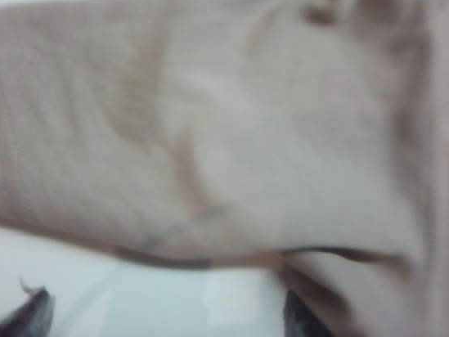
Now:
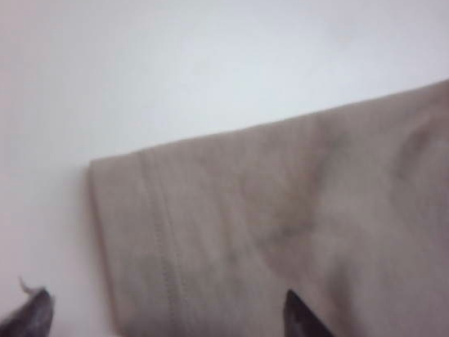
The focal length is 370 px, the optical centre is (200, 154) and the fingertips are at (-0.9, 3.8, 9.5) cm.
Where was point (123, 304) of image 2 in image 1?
out of view
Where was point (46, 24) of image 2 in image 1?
out of view
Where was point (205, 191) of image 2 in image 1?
[43, 56]
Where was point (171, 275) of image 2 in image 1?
[2, 140]
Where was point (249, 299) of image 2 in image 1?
[92, 162]
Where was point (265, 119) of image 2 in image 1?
out of view
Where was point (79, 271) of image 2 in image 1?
out of view
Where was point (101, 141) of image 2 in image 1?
out of view
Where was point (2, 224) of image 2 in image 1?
out of view
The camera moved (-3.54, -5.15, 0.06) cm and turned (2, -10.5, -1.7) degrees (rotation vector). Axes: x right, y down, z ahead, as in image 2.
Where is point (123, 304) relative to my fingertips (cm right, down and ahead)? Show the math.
In image 1: out of view, so can't triangulate
Depth by eye ≈ 14.8 cm
Right of the camera = (x - centre x) * depth / focal length = (123 - 200) * 14.8 / 370 = -3.1 cm
Down from the camera = (y - centre y) * depth / focal length = (304 - 154) * 14.8 / 370 = 6.0 cm
Offset = (right, down, depth) - fingertips = (-3.1, 6.0, 14.8) - (-0.9, 3.8, 9.5) = (-2.2, 2.2, 5.3) cm
Would the fingertips close on that exact spot? no
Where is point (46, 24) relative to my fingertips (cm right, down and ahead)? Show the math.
In image 1: out of view, so can't triangulate
Depth by eye ≈ 16.5 cm
Right of the camera = (x - centre x) * depth / focal length = (46 - 200) * 16.5 / 370 = -6.9 cm
Down from the camera = (y - centre y) * depth / focal length = (24 - 154) * 16.5 / 370 = -5.8 cm
Offset = (right, down, depth) - fingertips = (-6.9, -5.8, 16.5) - (-0.9, 3.8, 9.5) = (-6.0, -9.6, 7.0) cm
Would the fingertips close on that exact spot? no
